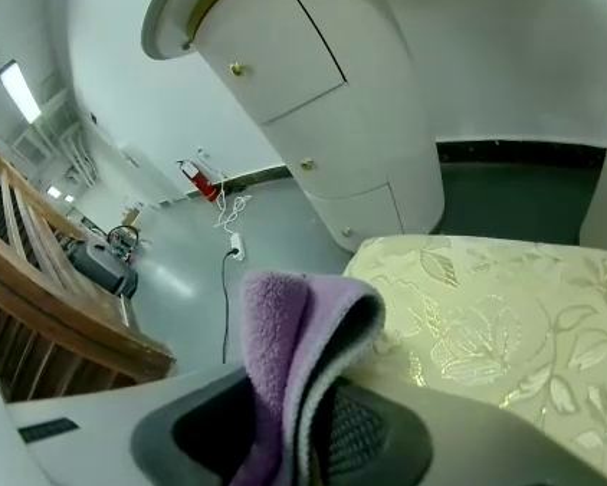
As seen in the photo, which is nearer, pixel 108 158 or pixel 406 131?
pixel 406 131

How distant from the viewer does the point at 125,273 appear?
1.719 meters

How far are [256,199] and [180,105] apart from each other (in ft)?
2.824

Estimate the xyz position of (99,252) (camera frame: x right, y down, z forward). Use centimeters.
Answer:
(-197.6, 7.2, 161.2)

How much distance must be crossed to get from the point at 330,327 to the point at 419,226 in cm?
56.8

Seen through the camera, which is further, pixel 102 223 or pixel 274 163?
pixel 102 223

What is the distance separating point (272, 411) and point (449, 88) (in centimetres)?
87.7

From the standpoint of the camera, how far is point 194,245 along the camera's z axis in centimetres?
151.7

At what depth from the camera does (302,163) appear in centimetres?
45.0

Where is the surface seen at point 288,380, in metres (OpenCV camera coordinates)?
(-0.005, 0.054, 0.077)

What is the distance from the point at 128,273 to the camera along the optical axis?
5.809ft

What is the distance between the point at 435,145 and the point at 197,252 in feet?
4.723

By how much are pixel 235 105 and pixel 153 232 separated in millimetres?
2478

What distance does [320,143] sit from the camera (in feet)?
1.310

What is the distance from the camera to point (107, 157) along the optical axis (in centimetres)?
298.2

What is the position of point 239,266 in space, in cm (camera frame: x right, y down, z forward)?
(-31.2, 11.6, 102.9)

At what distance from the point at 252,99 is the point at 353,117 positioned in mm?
190

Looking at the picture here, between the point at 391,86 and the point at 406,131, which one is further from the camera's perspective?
the point at 406,131

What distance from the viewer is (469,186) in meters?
0.651

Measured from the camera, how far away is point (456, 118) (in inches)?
24.20

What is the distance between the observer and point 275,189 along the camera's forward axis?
1.356 meters

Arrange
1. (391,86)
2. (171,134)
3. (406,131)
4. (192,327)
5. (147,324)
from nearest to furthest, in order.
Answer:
(391,86) → (406,131) → (192,327) → (147,324) → (171,134)

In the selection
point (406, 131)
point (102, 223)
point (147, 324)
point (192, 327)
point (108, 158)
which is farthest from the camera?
point (102, 223)
